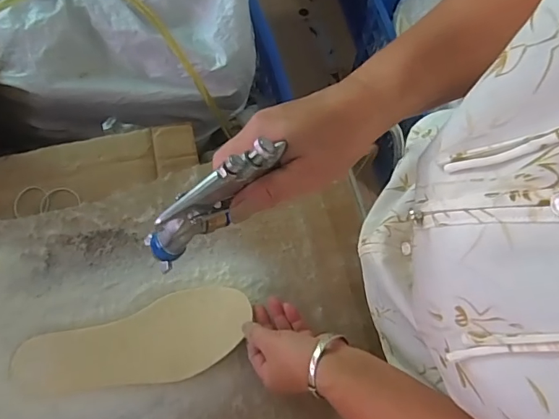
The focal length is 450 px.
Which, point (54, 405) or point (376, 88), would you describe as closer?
point (376, 88)

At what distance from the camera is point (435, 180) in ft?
0.94

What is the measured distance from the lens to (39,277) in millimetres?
520

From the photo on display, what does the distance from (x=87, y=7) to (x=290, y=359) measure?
0.58 m

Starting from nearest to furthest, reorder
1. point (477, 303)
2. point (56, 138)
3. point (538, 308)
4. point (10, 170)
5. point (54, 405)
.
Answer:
1. point (538, 308)
2. point (477, 303)
3. point (54, 405)
4. point (10, 170)
5. point (56, 138)

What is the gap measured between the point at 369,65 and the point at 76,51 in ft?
1.62

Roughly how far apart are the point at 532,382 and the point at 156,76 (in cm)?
62.4

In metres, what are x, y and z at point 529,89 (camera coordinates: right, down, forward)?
(0.130, -0.064, 0.244)

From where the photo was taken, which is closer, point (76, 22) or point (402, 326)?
point (402, 326)

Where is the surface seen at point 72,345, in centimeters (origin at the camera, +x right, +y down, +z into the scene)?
(-23.7, 15.4, 49.8)

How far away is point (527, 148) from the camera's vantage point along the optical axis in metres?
0.24

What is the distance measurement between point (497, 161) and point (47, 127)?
0.70 m

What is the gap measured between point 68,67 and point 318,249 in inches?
17.83

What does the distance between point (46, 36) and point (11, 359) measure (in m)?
0.44

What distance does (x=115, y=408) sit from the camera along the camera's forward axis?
48.4 centimetres

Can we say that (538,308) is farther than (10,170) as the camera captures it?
No

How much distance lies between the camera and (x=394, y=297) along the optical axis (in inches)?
16.46

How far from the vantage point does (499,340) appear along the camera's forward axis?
24.2 cm

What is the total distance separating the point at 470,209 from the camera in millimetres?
264

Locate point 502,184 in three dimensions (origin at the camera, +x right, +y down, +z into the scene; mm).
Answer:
(118, -14, 252)

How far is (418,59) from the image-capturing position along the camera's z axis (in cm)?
31.5

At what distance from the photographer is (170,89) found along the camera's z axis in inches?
26.69

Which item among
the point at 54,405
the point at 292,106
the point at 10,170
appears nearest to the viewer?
the point at 292,106
